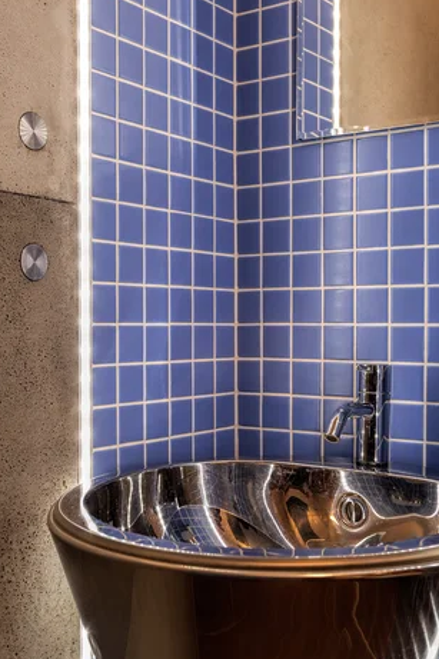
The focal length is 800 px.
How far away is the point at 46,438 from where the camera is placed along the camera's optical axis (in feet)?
4.09

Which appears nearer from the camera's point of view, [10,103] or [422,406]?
[10,103]

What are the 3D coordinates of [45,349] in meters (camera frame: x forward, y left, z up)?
(1.24, 0.27, -0.03)

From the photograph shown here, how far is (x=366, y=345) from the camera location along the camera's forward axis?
149cm

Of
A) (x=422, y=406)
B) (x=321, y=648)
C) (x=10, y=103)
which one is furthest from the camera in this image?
(x=422, y=406)

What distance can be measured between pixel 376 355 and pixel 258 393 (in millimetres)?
278

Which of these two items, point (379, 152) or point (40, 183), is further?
point (379, 152)

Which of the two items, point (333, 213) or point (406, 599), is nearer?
point (406, 599)

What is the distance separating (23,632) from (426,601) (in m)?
0.65

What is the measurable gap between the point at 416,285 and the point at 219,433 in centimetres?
50

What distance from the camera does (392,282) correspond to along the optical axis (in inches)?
57.4

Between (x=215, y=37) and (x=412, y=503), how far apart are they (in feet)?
3.20

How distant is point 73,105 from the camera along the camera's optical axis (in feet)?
4.26

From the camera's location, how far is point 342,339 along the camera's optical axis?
1.52 m

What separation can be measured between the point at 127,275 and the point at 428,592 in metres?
0.78

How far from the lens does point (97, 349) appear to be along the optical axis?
134 cm

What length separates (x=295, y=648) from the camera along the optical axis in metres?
0.81

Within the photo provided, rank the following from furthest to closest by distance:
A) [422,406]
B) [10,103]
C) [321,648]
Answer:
[422,406]
[10,103]
[321,648]

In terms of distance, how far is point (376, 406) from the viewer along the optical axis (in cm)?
139

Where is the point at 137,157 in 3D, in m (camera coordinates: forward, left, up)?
(1.42, 0.14, 0.30)

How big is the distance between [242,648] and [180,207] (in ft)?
2.96

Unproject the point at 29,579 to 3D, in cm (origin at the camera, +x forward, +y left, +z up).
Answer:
(121, 29, -38)

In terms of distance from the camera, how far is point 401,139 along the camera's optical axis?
4.75ft
